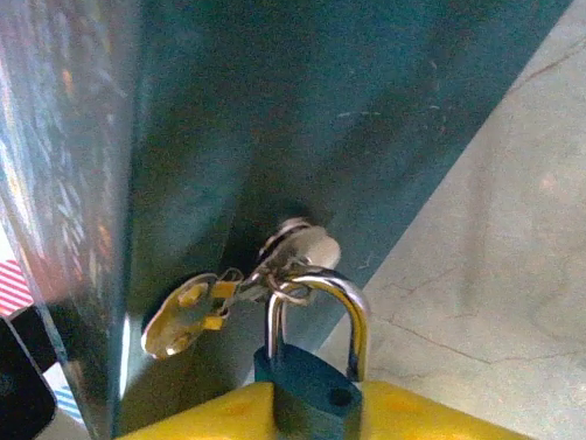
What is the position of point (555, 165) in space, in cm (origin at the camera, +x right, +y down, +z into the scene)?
(4.9, -1.0, 8.3)

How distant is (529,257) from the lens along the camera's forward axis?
0.091 meters

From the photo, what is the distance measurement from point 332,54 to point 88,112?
0.104 feet

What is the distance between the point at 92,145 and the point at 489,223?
78mm

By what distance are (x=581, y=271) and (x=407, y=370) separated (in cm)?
6.0

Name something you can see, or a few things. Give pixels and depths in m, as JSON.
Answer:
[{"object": "padlock", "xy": [313, 390], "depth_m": 0.087}]

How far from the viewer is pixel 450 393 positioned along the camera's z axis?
0.118 metres

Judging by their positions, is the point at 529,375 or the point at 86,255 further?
the point at 529,375

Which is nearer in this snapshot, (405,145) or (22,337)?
(405,145)

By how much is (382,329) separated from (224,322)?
5.9 centimetres

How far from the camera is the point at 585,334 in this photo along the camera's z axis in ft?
0.282

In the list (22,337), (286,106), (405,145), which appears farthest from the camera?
(22,337)

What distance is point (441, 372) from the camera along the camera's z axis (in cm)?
11.8

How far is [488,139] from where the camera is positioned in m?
0.092

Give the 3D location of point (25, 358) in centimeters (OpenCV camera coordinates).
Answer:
(-8.5, 4.4, 14.7)

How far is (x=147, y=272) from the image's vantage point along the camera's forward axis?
0.068 m

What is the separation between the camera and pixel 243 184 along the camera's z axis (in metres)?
0.068

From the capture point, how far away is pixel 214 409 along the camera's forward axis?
3.06 inches
